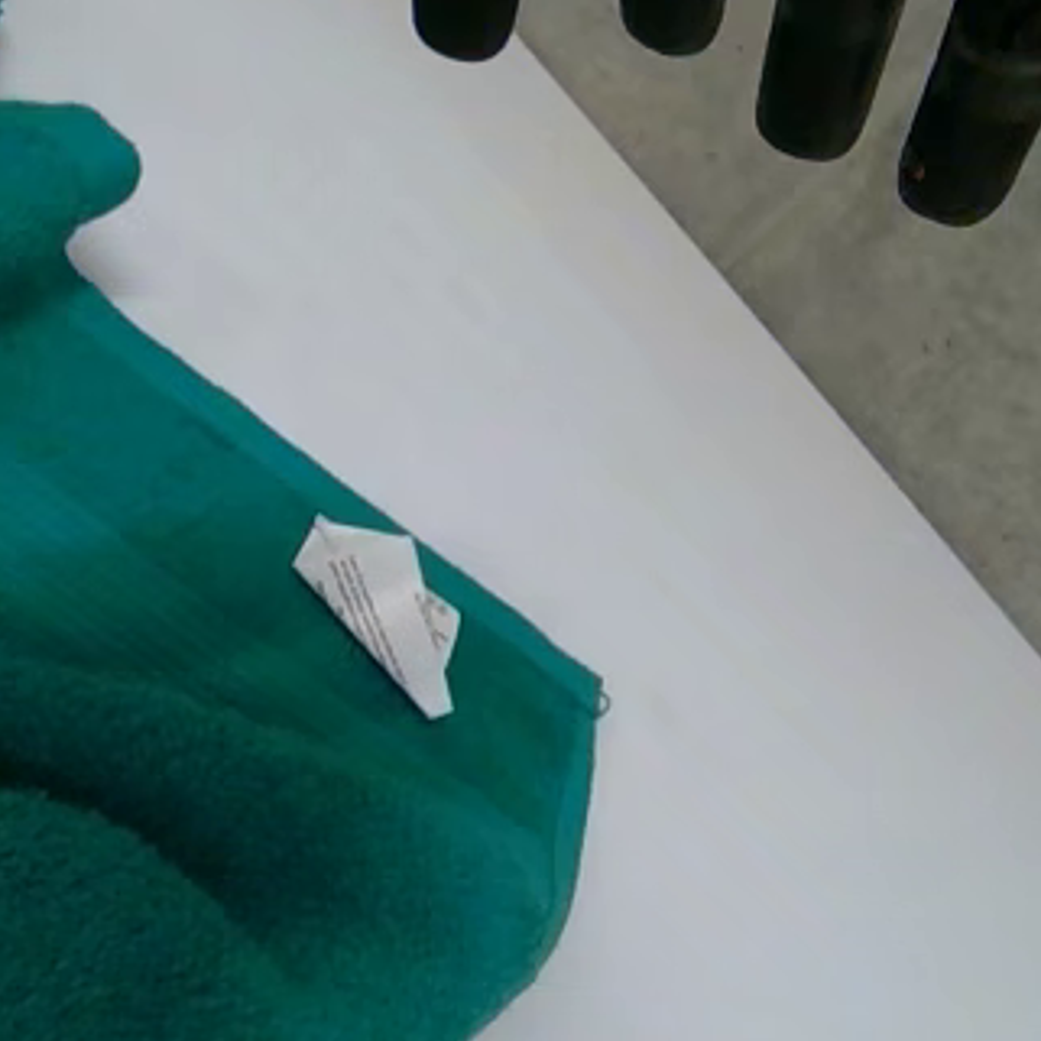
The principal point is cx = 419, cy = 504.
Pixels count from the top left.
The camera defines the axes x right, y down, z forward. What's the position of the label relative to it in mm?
[-9, 25, 310]

